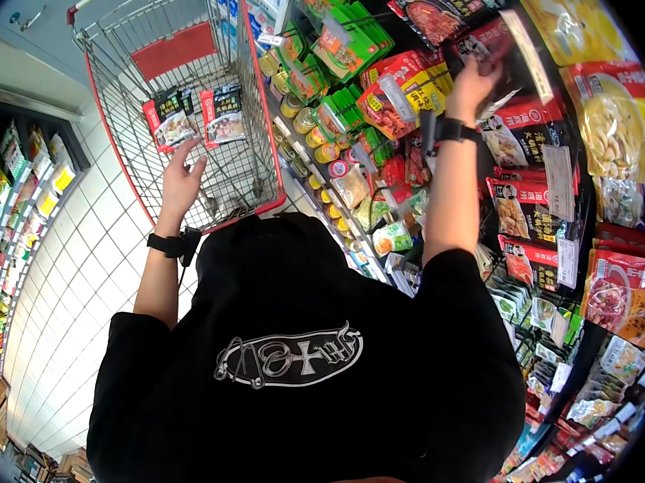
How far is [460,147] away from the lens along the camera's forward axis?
0.316 meters

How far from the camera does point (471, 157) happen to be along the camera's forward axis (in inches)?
12.49

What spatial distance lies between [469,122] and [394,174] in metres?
0.493

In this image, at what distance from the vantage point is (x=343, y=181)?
1027 millimetres

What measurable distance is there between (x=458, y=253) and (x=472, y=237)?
0.038 m

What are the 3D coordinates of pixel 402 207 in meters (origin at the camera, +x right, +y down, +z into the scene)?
(0.370, -0.156, 1.102)

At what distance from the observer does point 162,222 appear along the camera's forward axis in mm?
338

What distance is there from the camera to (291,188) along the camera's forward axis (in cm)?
144.6

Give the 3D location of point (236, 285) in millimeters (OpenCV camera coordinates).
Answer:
(-110, 58, 305)

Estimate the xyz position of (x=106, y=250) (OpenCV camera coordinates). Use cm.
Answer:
(-132.6, 5.5, 110.8)

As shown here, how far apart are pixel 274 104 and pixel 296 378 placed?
3.255 feet

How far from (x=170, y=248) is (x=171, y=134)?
60.9 cm

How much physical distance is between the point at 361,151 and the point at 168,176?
0.535m

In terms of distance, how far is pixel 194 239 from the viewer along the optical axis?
400mm

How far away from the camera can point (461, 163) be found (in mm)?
320

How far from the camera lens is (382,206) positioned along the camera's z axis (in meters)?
1.050

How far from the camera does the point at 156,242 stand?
329 mm
